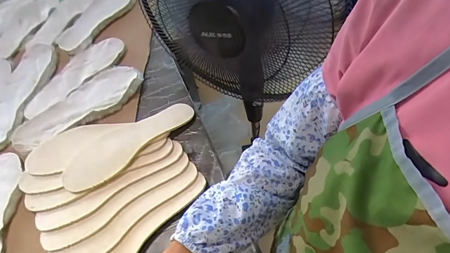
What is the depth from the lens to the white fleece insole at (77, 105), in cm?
65.3
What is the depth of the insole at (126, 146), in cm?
59.9
